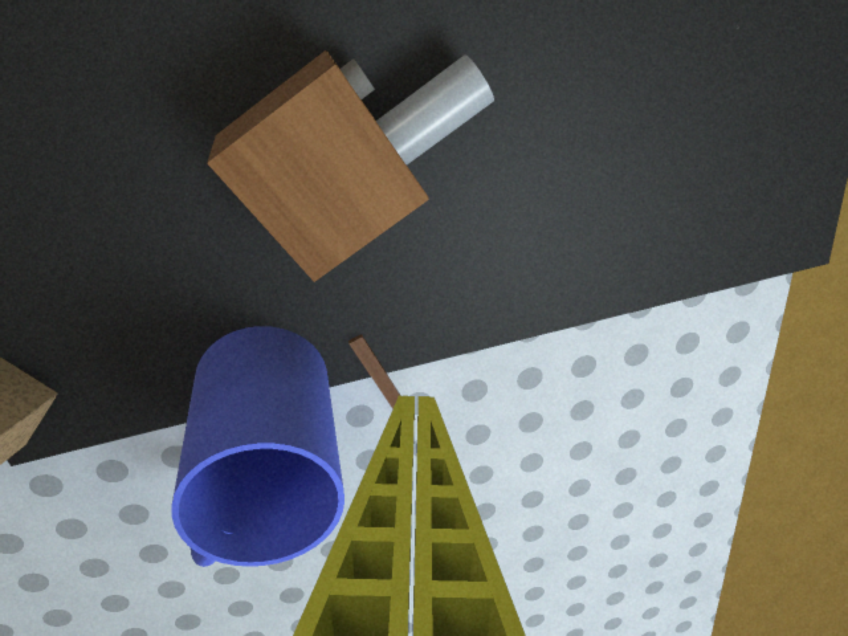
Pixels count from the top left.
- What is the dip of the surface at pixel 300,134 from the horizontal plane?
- ~0°
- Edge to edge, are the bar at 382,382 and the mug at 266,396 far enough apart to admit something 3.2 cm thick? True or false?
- false
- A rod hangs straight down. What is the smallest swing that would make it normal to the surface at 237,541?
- ~90°
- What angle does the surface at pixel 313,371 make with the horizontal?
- ~90°
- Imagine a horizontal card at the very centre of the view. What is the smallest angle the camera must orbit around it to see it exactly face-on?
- ~32°
